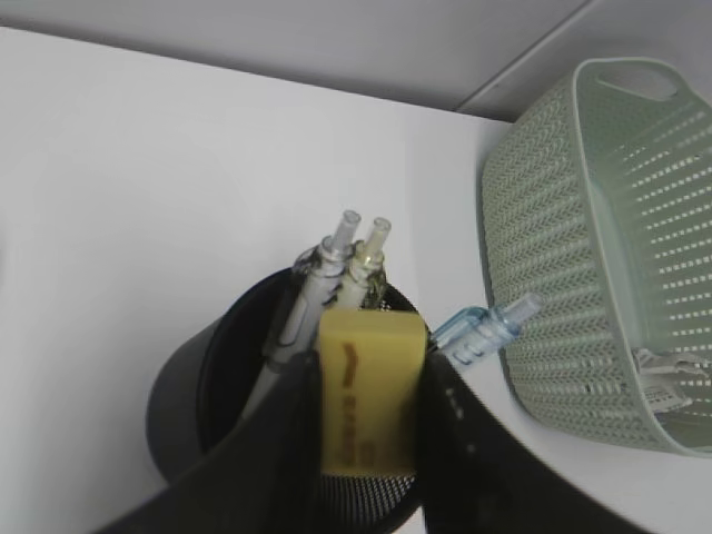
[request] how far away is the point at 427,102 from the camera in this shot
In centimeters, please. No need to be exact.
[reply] 37 cm
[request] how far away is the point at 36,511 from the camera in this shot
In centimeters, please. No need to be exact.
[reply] 20 cm
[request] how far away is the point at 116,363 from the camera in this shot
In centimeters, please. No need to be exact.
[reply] 23 cm
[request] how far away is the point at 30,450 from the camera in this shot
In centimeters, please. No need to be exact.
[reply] 20 cm
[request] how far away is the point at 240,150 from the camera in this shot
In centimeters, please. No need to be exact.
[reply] 28 cm
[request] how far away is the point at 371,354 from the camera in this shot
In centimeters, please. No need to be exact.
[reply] 11 cm
